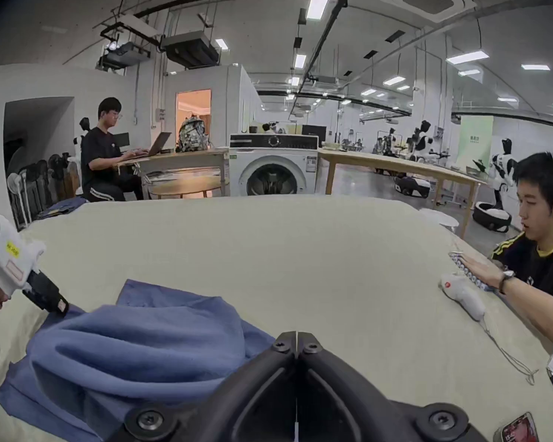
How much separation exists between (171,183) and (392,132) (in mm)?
6251

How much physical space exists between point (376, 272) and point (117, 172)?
82.45 inches

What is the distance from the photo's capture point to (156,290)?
1.050 ft

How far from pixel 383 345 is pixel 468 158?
16.987 feet

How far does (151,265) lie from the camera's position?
16.48 inches

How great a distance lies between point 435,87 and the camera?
13.917 ft

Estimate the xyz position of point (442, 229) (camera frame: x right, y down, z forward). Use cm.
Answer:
(63.6, 1.7, 64.5)

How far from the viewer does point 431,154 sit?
319.2cm

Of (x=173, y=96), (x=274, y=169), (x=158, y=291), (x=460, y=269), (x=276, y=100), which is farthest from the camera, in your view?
(x=276, y=100)

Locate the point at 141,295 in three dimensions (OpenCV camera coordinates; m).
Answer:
(-0.239, 0.123, 0.309)

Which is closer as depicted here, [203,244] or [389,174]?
[203,244]

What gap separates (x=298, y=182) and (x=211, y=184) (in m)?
0.748

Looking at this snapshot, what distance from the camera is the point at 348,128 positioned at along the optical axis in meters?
7.326

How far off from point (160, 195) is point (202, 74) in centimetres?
560.2

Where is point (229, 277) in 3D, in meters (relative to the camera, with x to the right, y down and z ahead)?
(-0.093, 0.107, 0.393)

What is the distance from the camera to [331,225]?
63.5 centimetres

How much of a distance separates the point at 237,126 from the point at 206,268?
617.9 cm

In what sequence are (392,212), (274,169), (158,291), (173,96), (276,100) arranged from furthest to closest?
1. (276,100)
2. (173,96)
3. (274,169)
4. (392,212)
5. (158,291)

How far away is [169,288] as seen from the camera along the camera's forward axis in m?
0.331

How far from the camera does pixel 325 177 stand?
4.850 ft

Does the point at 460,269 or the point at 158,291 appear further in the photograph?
the point at 460,269

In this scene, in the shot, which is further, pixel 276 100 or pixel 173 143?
pixel 276 100

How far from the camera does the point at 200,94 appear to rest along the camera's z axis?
553.8cm
